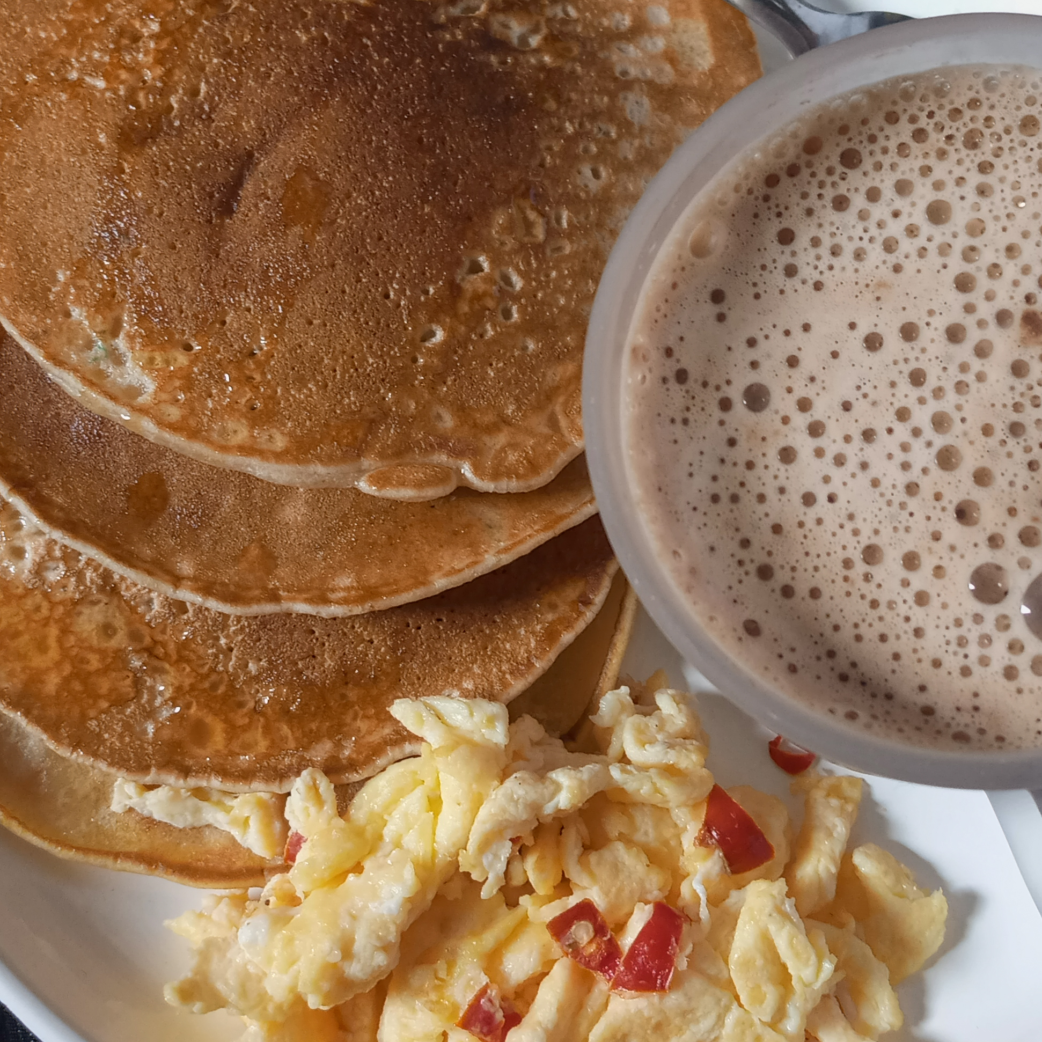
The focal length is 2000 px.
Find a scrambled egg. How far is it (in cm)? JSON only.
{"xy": [559, 944], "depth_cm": 26.5}
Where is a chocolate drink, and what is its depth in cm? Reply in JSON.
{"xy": [980, 408], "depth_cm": 23.6}
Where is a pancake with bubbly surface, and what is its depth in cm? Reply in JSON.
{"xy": [321, 137], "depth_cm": 25.6}
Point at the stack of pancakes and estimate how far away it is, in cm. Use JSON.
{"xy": [258, 316], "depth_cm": 25.6}
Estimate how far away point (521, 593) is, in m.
0.274
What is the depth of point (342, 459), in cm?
25.7
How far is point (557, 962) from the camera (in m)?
0.265
